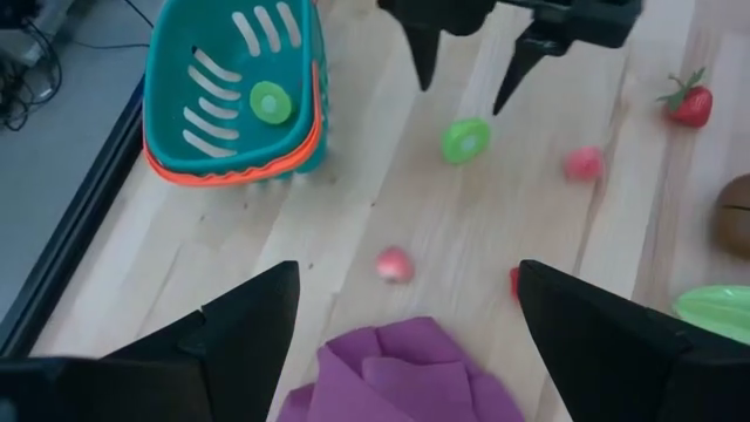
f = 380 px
Prompt: If the gripper moves 90 centimeters in the direction it points, is it still short of the basket located at (232, 48), or not?
[A] Yes
[B] No
Response: [B] No

Prompt: If the gripper moves 40 centimeters in the direction it points, is it still short of the red strawberry located at (688, 106), or not?
[A] No
[B] Yes
Response: [A] No

Prompt: If the gripper moves 6 centimeters in the direction it points, is it still short of the purple cloth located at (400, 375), or not?
[A] Yes
[B] No
Response: [A] Yes

Prompt: What vertical correction in the tool frame aligns the tool tip with the red strawberry located at (688, 106)?
[A] 3.3 centimeters up
[B] 3.3 centimeters down
Response: [A] 3.3 centimeters up

Prompt: To get the tool pointing straight at the basket located at (232, 48), which way do I go and by how much?
[A] 18.4 centimeters to the right; 8.8 centimeters up
[B] 18.4 centimeters to the right; 8.8 centimeters down
[C] 18.4 centimeters to the left; 8.8 centimeters up
[D] 18.4 centimeters to the left; 8.8 centimeters down
Response: [C] 18.4 centimeters to the left; 8.8 centimeters up

Prompt: vertical gripper-frame offset to the purple cloth?
[A] 14.7 centimeters down
[B] 14.7 centimeters up
Response: [A] 14.7 centimeters down

